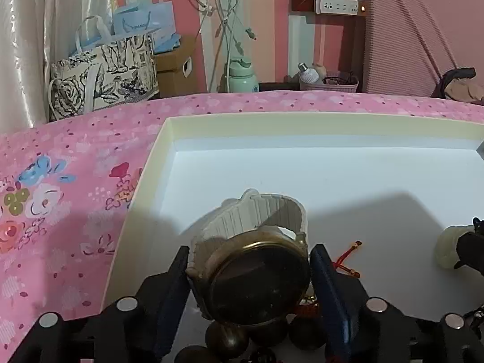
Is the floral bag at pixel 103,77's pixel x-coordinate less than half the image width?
yes
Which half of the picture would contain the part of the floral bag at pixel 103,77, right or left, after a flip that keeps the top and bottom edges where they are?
right
